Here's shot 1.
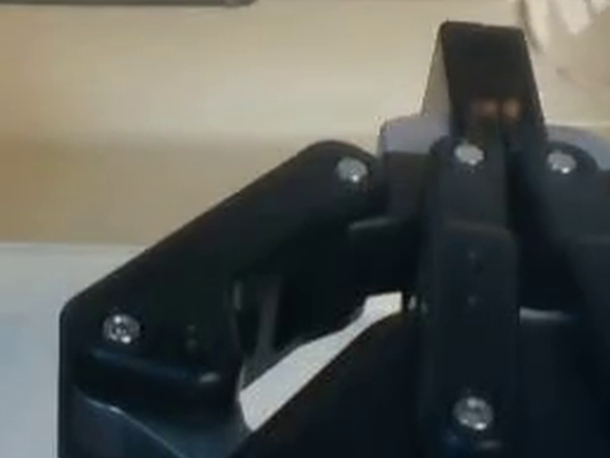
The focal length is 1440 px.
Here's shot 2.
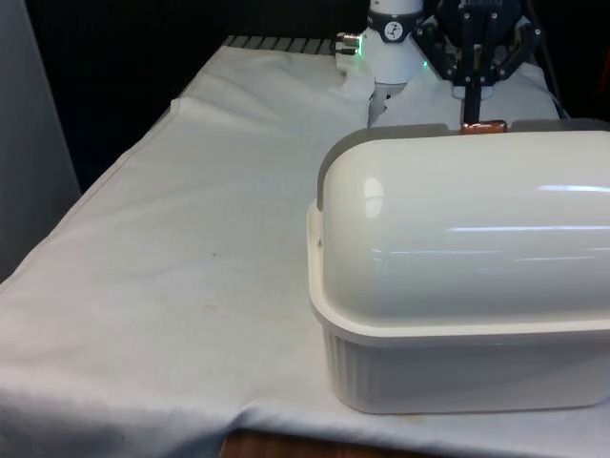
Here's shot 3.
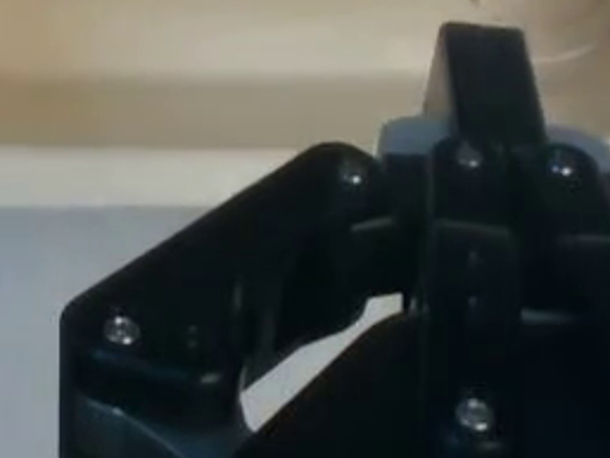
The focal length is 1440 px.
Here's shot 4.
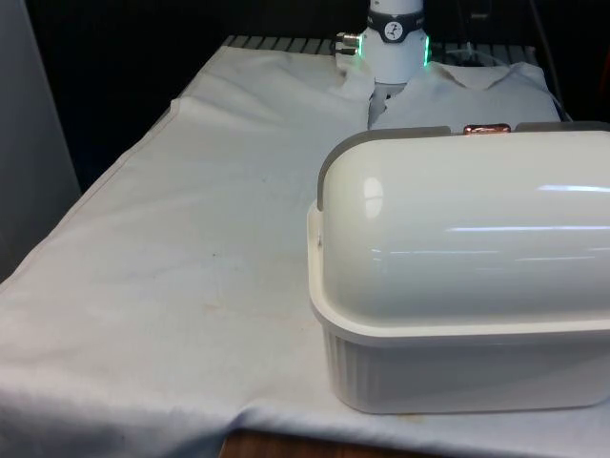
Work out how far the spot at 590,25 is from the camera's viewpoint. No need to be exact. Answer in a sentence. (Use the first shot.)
From the lens, the spot at 590,25 is about 51 cm away.
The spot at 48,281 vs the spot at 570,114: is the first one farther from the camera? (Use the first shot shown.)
no
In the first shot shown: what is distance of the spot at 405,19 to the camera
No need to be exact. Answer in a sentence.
The estimated depth of the spot at 405,19 from the camera is 51 cm.
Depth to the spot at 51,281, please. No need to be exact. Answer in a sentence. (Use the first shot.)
The camera sees the spot at 51,281 at a depth of 38 cm.
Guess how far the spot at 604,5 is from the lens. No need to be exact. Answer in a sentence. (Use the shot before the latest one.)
The spot at 604,5 sits 62 cm from the camera.
